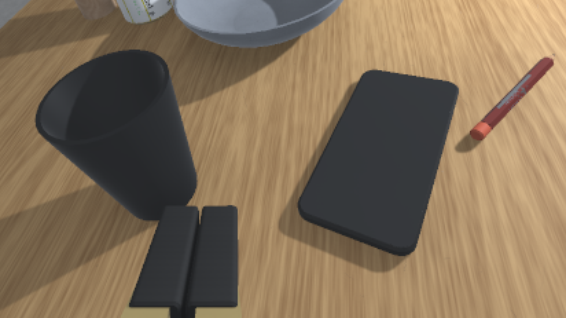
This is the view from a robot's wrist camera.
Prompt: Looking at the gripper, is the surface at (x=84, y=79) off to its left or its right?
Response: Hmm, left.

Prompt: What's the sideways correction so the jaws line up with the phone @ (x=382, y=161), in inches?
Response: 4.2in to the right to line up with the phone @ (x=382, y=161).

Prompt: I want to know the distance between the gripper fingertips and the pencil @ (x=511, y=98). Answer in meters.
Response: approx 0.260m

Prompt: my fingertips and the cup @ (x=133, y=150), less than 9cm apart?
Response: no

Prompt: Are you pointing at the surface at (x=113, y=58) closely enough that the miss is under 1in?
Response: no

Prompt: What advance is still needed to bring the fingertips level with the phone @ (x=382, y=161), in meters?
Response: Looks like 0.141m.

